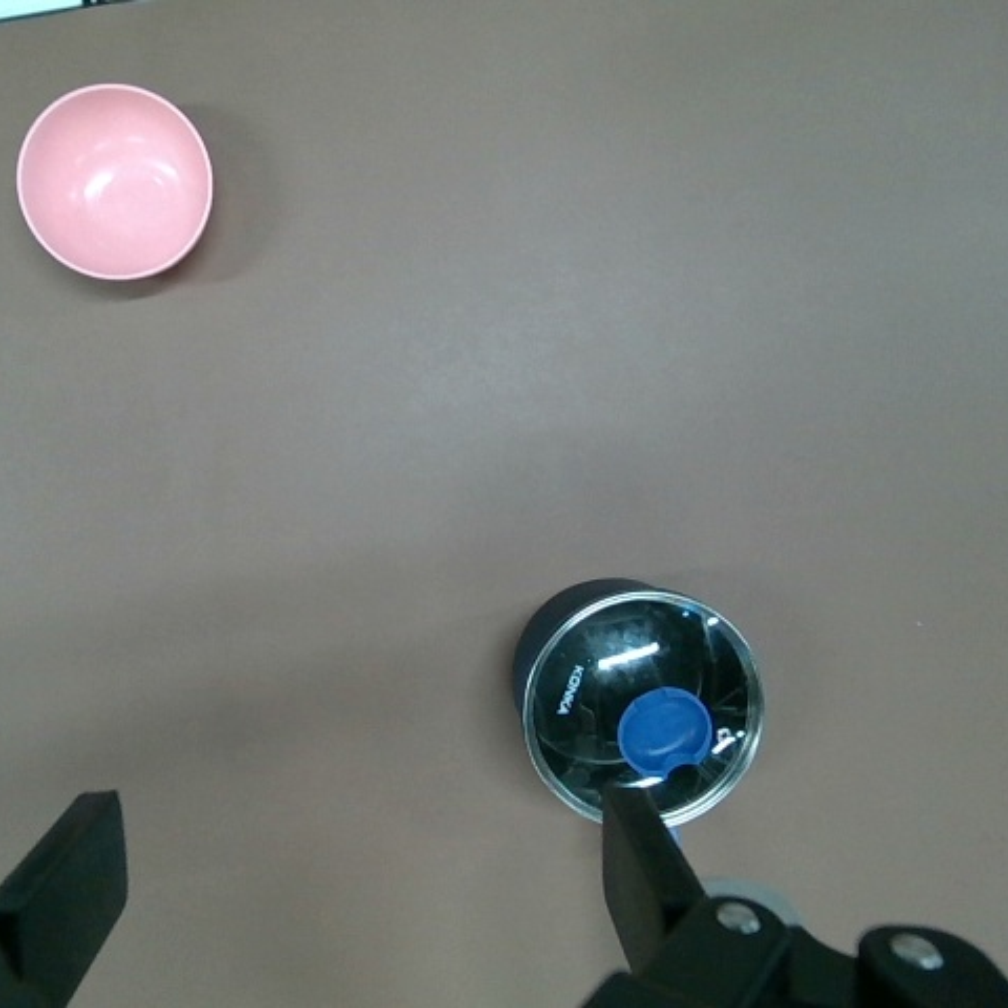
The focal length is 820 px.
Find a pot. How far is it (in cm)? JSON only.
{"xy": [645, 702], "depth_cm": 53.5}
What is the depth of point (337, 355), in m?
0.633
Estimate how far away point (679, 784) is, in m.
0.570
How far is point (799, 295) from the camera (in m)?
0.642
